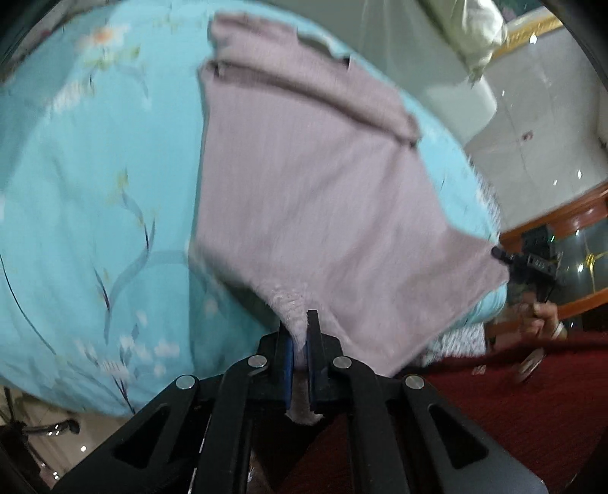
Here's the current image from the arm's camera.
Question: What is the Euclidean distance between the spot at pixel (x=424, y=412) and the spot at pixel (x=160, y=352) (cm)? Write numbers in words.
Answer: Seventeen centimetres.

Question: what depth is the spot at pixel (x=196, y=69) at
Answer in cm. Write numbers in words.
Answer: Twenty-three centimetres.

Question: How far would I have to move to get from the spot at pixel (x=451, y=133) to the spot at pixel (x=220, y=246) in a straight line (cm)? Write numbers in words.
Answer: One hundred eleven centimetres.

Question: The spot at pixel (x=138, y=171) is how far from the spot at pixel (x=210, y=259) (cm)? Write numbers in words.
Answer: Eleven centimetres.

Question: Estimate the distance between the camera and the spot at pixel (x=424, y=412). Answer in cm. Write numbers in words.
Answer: Five centimetres.

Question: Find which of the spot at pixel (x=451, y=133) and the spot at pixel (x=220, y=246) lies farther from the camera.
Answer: The spot at pixel (x=451, y=133).

